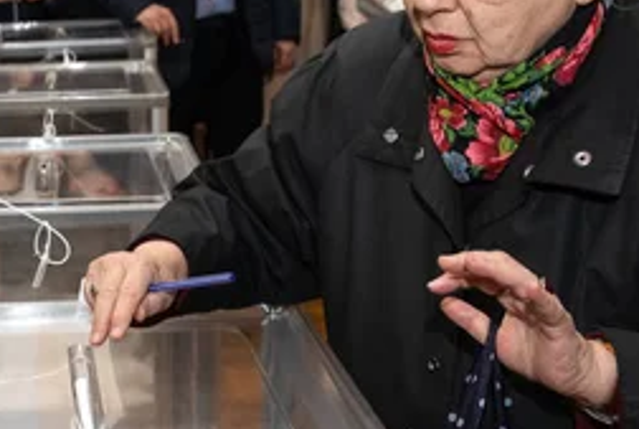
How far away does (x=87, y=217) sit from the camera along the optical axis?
1.58m

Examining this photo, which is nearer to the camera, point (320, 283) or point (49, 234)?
point (320, 283)

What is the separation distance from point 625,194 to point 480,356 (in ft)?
0.58

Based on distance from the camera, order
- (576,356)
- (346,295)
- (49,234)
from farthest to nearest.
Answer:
(49,234), (346,295), (576,356)

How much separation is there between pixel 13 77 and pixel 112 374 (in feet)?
4.78

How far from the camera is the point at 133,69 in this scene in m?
2.52

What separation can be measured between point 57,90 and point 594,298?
1513 mm

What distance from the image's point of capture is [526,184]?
1.06 m

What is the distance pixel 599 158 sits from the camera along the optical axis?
102cm

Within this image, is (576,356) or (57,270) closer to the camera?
(576,356)

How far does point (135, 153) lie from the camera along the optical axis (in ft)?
6.14

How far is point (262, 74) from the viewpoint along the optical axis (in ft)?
12.0

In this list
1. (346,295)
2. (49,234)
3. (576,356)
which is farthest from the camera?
(49,234)

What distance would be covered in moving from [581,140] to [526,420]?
0.23 m

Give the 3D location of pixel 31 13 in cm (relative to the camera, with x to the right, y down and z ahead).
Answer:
(-80, -56, 341)

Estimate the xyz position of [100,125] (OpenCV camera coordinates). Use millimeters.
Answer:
(-403, -163, 2265)

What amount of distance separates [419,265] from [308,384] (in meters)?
0.15

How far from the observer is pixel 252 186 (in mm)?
1245

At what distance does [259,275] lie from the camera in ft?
4.04

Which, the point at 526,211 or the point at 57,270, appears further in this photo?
the point at 57,270

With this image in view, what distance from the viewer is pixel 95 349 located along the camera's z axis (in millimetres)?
1153

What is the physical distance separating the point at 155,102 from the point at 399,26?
1020 millimetres

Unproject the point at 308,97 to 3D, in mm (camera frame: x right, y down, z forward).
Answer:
(-12, -116, 1238)
